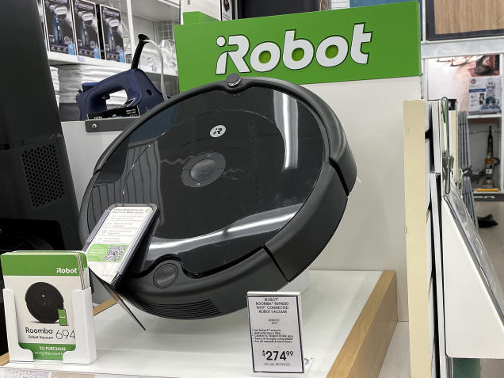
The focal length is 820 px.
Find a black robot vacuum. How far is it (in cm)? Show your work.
Pixel: (226, 193)
Opposite edges: (116, 288), (335, 115)
Size in the image = sqrt((335 - 116)^2 + (288 - 115)^2) = 279 px
Physical size ≈ 36.0 cm
Distance from the camera = focal length * physical size / size in the image = 820 * 36.0 / 279 = 105.8 cm
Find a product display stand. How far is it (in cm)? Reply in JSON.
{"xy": [227, 376], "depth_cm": 93.2}
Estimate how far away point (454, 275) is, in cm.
102.3
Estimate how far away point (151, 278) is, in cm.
99.3
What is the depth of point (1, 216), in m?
1.26
